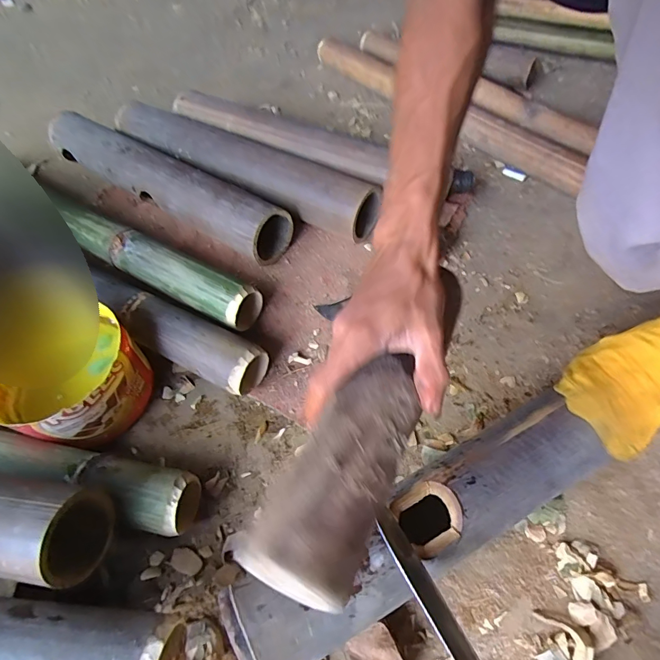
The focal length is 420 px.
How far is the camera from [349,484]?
0.799 feet

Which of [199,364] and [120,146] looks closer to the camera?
[199,364]

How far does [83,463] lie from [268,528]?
300 millimetres

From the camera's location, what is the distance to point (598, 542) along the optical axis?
41.7 centimetres

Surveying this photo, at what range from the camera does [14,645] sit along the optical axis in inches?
11.99

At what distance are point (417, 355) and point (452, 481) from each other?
144 millimetres

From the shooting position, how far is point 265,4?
3.570ft

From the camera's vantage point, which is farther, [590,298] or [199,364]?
[590,298]

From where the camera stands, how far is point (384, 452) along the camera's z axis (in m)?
0.260

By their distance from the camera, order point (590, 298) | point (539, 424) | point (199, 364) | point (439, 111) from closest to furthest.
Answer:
1. point (439, 111)
2. point (539, 424)
3. point (199, 364)
4. point (590, 298)

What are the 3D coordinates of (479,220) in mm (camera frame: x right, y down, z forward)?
(229, -167, 648)

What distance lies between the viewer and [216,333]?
0.499 m

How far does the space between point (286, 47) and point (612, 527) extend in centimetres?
105.4

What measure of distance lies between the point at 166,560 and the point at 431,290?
38.1cm

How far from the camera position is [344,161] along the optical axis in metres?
0.613

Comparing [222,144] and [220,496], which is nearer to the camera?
[220,496]

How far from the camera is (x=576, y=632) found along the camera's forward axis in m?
0.376

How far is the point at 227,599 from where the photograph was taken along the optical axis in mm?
324

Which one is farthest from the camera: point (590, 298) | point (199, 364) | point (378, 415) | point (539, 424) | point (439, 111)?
point (590, 298)

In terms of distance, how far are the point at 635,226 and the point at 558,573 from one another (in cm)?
35.1

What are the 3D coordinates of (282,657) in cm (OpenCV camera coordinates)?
(-3.4, 23.4, 30.3)

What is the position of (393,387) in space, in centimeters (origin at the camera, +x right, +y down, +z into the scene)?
(4.2, 3.8, 28.0)

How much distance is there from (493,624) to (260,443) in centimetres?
28.8
